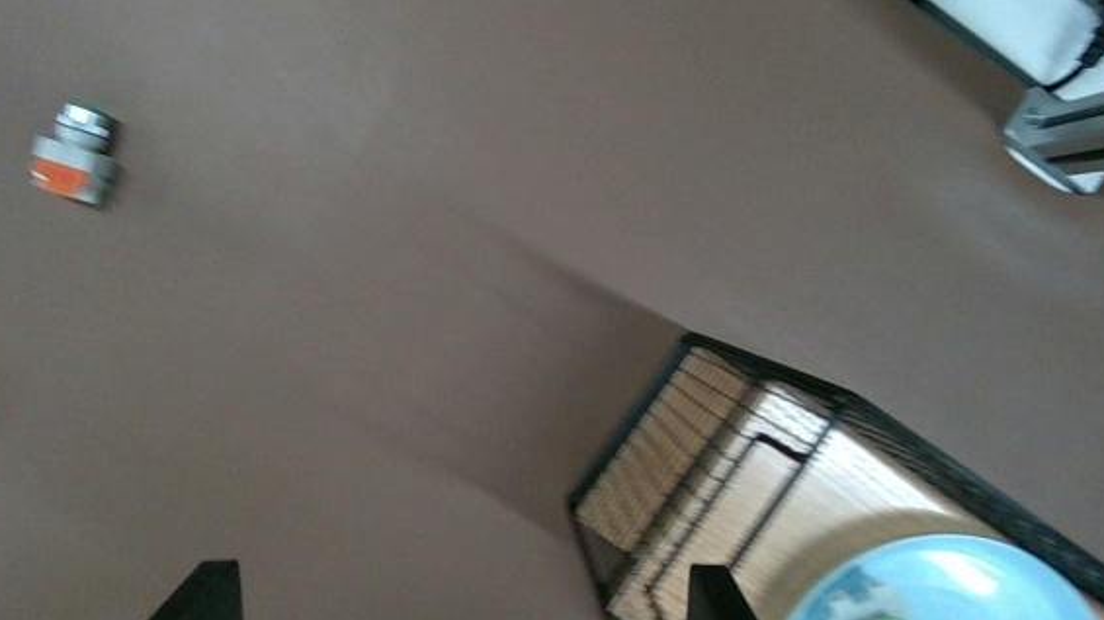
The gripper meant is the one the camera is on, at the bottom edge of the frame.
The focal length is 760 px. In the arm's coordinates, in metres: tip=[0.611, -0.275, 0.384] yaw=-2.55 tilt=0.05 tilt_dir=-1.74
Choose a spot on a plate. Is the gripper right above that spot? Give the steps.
Plate: at (942, 619)
Spot straight below the gripper: (480, 378)
Gap right in the picture: about 0.239 m
Gap up in the picture: about -0.109 m
Picture right, in the arm's axes = (cos(yaw), sin(yaw)) = (cos(-2.55), sin(-2.55)) = (-0.830, -0.558)
Picture up, in the arm's axes = (-sin(yaw), cos(yaw)) = (0.558, -0.830)
Move = gap right * picture right + gap up * picture up = 0.239 * (-0.830, -0.558) + (-0.109) * (0.558, -0.830) = (-0.259, -0.043) m
New position = tip + move = (0.611, -0.275) + (-0.259, -0.043) = (0.352, -0.318) m
Distance to move = sqrt((-0.259)^2 + (-0.043)^2) = 0.263 m
Lined up (within 0.02 m)? 0.263 >= 0.02, so no
